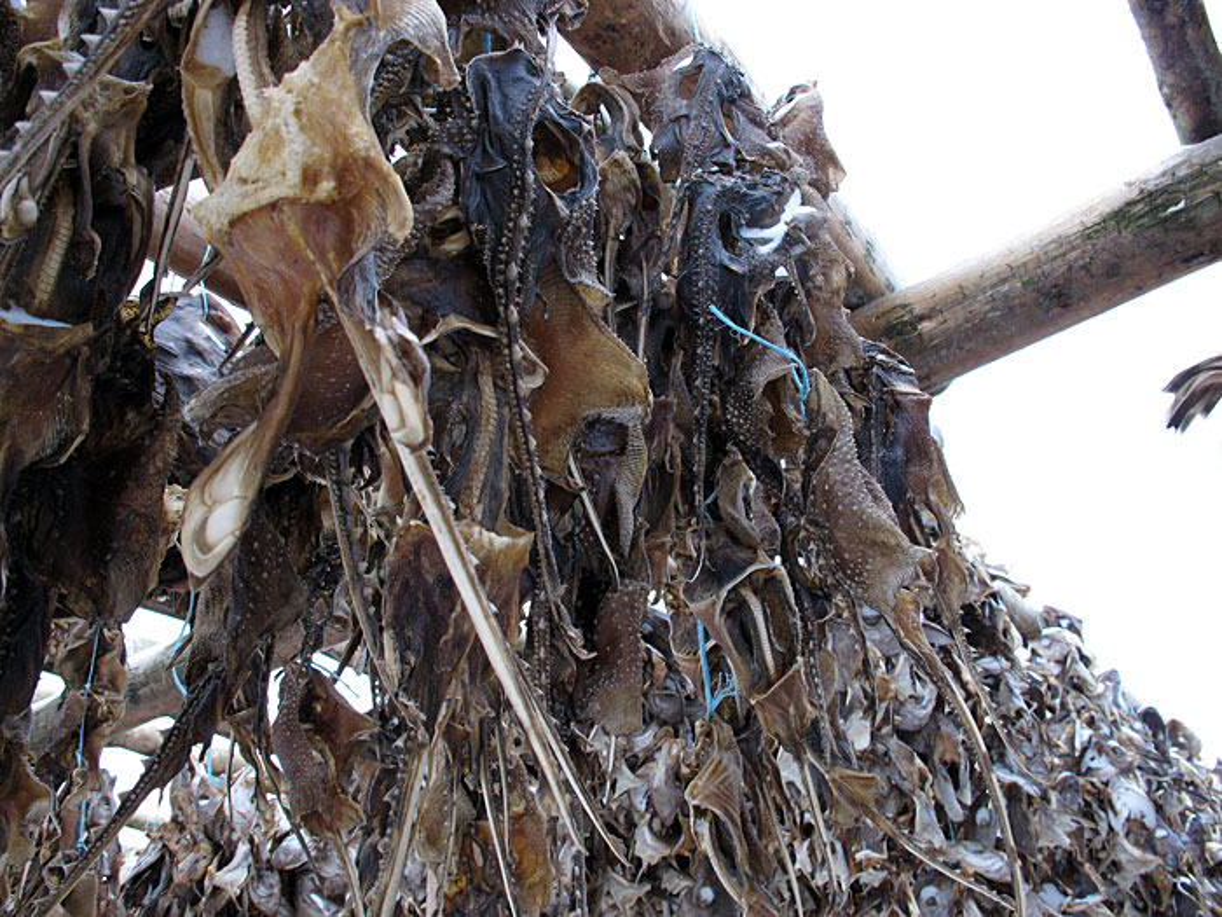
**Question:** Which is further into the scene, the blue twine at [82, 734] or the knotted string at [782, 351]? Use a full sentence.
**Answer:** Given the blue twine at [82, 734] and the knotted string at [782, 351], the farther one from the lens is the blue twine.

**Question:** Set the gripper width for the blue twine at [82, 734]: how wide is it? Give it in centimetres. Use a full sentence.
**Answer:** Width-wise, the blue twine at [82, 734] comes in at 0.5 centimetres.

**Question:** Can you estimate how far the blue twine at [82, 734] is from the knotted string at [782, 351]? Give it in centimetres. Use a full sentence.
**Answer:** Taking depth into account, the knotted string at [782, 351] and the blue twine at [82, 734] are 97.5 centimetres apart.

